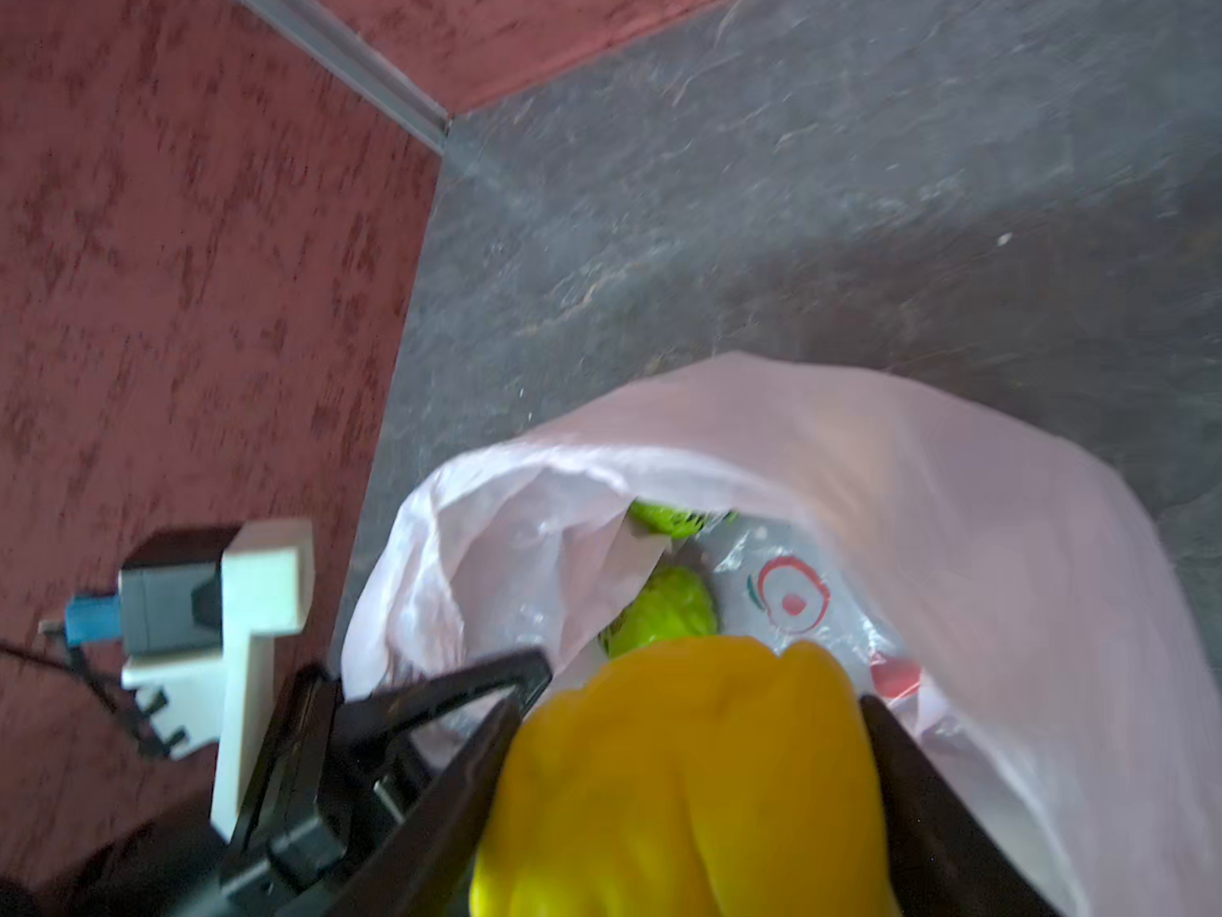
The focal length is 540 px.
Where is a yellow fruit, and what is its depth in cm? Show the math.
Position in the image: (740, 808)
Endpoints: (501, 776), (876, 776)
Apparent size = 876 - 501 = 375 px
Actual size: about 5.5 cm
Depth = focal length * actual size / apparent size = 540 * 5.5 / 375 = 7.9 cm
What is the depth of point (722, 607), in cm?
38.7
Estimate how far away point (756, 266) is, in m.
0.439
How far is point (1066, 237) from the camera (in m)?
0.329
